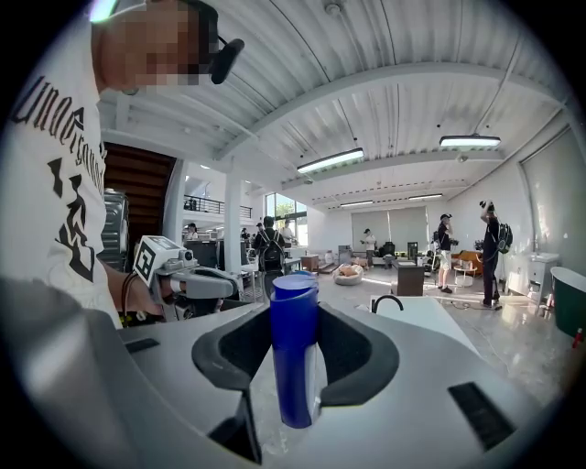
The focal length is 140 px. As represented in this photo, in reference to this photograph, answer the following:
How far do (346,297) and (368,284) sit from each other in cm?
112.4

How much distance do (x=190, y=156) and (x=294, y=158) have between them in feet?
6.264

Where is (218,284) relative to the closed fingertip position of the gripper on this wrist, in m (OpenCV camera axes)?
(-0.110, 0.023, 0.084)

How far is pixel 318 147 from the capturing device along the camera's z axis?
2.280m

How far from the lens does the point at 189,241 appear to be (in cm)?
202.9

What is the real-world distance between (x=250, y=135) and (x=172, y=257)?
2041 mm

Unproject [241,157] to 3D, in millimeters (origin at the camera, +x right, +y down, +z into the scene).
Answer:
(-1054, -1542, 2428)

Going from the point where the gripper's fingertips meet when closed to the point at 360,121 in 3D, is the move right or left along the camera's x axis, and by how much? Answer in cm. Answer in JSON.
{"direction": "right", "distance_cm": 95.7}

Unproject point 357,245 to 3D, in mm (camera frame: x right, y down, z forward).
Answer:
(2779, 479, 5806)

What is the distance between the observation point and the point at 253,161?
2.656m

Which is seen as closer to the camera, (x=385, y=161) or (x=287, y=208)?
(x=385, y=161)

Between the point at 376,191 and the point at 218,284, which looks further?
the point at 376,191

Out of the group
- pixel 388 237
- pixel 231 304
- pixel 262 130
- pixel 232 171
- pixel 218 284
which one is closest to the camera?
pixel 218 284

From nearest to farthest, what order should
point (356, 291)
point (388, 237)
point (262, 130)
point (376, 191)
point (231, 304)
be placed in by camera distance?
point (231, 304) → point (262, 130) → point (356, 291) → point (376, 191) → point (388, 237)

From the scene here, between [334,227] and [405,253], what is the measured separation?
3267 mm

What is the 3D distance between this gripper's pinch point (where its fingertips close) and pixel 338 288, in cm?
380.1

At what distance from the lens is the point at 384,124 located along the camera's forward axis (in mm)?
1526

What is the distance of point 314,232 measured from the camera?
6.141 metres

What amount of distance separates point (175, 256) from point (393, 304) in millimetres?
1817

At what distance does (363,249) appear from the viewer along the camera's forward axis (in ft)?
18.609

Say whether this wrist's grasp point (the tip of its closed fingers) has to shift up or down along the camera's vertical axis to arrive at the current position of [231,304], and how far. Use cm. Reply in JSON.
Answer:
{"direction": "down", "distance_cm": 69.3}

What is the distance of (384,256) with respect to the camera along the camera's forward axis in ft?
16.898

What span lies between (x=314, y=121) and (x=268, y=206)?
14.745ft

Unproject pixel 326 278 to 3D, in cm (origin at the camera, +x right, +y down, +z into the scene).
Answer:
(107.0, 144.7, 449.6)

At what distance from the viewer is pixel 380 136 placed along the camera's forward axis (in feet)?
5.882

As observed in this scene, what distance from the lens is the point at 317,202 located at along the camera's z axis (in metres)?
4.919

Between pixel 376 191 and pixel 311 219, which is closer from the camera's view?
pixel 376 191
